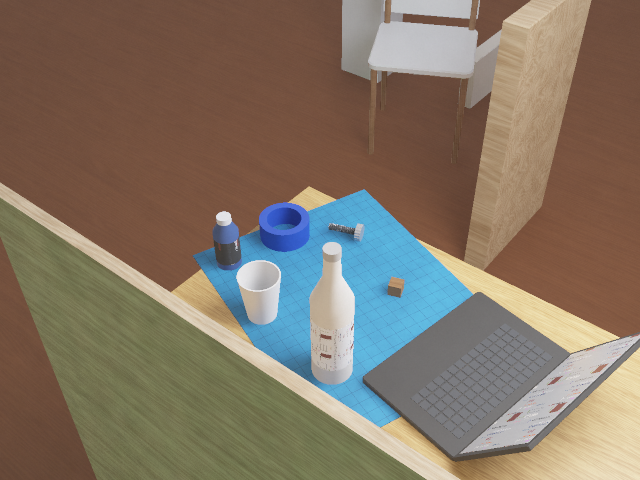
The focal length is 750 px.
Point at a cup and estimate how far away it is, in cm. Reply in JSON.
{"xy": [260, 301], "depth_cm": 140.7}
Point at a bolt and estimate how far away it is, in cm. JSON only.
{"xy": [349, 230], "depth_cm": 163.5}
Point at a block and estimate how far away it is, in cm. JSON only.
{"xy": [395, 287], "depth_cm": 149.8}
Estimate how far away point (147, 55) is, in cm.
414.6
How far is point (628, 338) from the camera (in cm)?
124.0
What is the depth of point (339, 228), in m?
1.640
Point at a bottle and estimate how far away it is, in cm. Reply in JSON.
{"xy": [332, 321], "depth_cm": 124.0}
